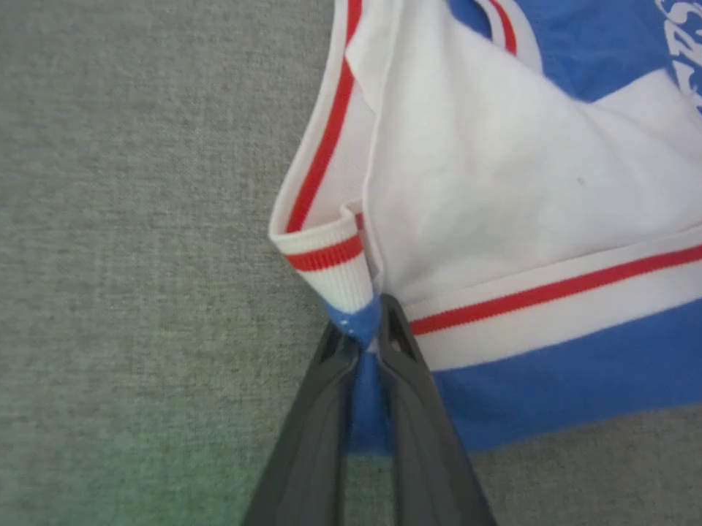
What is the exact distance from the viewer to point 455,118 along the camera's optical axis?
9.5cm

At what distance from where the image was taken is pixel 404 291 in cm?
9.6

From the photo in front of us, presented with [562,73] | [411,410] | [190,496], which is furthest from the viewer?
[562,73]

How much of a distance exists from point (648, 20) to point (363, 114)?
145 millimetres

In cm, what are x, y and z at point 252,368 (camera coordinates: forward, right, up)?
(9.3, -2.4, -2.6)

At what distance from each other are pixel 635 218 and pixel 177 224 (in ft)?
0.409

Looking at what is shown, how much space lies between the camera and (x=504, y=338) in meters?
0.095

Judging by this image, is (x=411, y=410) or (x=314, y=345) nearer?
(x=411, y=410)

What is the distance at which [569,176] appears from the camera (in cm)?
9.3

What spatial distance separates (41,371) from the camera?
0.089m

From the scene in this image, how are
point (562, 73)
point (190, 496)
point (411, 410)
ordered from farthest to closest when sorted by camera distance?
1. point (562, 73)
2. point (190, 496)
3. point (411, 410)

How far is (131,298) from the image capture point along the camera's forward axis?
0.093 meters

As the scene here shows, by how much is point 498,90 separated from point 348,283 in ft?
0.223

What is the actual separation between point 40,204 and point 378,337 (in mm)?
92

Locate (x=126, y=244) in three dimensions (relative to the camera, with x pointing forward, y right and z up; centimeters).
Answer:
(9.6, -5.7, 0.5)

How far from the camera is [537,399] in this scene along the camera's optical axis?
94 millimetres

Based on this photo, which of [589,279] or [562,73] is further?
[562,73]

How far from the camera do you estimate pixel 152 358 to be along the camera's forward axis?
0.300 feet

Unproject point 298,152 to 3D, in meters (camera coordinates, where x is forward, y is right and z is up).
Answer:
(0.101, -0.015, 0.031)

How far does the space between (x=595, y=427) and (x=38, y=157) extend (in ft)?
0.568

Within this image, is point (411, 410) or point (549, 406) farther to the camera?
point (549, 406)

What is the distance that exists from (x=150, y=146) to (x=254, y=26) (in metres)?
0.053

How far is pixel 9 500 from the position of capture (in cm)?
8.4
